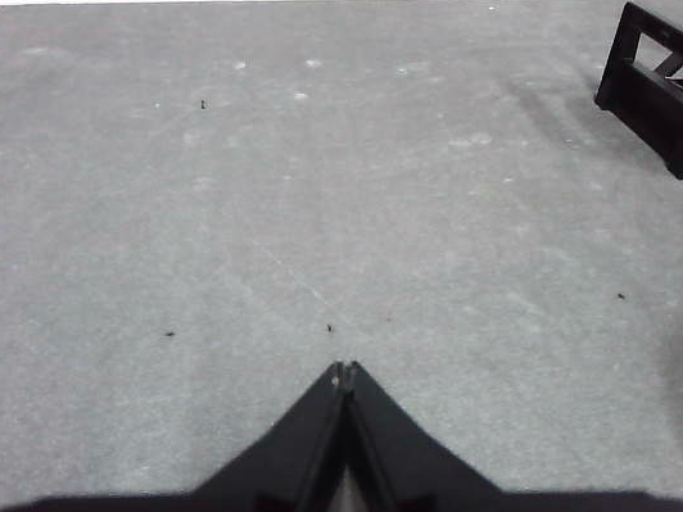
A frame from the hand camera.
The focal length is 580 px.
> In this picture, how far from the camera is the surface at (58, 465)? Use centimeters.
About 21.0 cm
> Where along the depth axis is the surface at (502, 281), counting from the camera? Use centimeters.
About 29.4 cm
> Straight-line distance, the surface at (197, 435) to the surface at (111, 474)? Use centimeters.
About 3.2 cm
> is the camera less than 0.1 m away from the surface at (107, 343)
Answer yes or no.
No
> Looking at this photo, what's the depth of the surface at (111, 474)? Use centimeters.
About 20.8 cm
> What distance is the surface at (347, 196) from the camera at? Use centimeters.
About 35.1 cm
